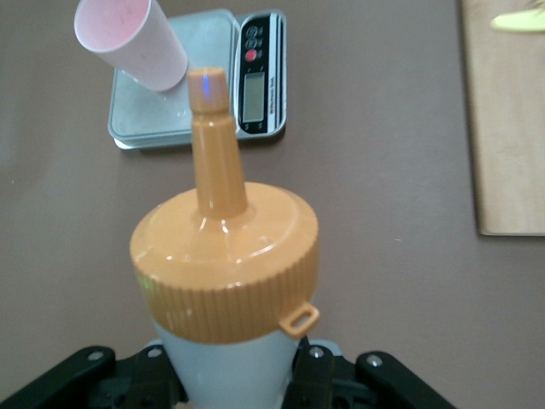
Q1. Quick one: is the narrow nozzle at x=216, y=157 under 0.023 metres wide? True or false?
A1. True

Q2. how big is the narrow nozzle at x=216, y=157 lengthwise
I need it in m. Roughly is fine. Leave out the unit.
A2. 0.04

